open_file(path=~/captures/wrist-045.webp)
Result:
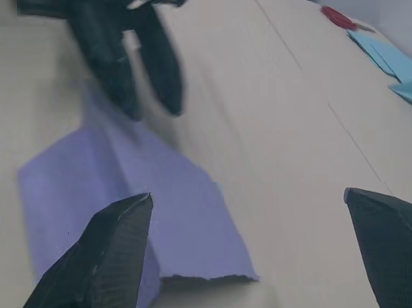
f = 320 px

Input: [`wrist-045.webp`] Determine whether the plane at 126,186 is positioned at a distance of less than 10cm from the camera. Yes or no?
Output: No.
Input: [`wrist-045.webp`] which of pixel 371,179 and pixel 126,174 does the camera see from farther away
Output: Pixel 371,179.
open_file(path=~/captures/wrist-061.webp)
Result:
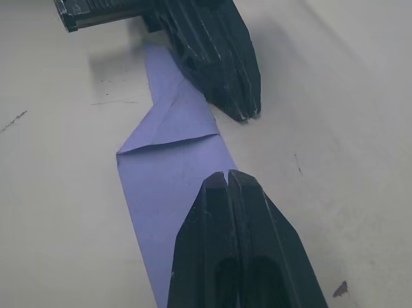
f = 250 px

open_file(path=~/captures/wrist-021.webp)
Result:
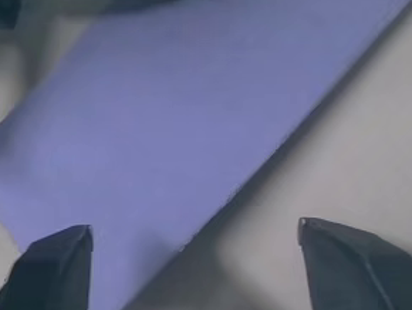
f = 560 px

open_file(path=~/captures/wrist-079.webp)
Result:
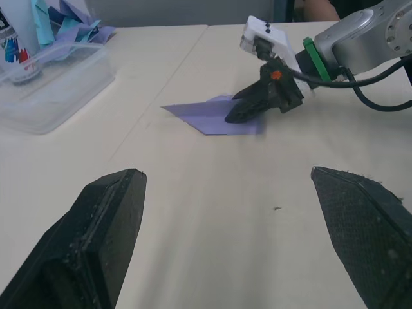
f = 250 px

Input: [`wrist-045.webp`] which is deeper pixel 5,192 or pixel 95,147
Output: Pixel 95,147.
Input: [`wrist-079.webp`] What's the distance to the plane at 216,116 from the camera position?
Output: 36.9cm.
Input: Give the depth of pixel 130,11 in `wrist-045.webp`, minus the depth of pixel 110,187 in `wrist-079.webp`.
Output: 12.1cm.
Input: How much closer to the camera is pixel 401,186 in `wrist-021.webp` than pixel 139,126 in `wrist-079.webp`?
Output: 27.9cm.
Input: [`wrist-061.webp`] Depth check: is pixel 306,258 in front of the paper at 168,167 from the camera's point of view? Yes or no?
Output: Yes.
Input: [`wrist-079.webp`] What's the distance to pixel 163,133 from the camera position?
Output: 36.5cm.
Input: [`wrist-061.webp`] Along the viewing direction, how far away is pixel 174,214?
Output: 9.5cm.
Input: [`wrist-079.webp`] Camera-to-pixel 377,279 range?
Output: 6.5cm.
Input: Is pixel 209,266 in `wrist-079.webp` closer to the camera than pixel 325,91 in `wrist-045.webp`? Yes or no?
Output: Yes.
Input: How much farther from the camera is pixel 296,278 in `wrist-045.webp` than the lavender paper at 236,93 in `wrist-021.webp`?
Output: 4.3cm.
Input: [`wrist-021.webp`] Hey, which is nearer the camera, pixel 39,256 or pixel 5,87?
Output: Pixel 39,256.
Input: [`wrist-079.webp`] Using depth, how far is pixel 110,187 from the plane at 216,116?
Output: 30.7cm.
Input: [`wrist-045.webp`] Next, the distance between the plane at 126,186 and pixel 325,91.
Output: 29.0cm.
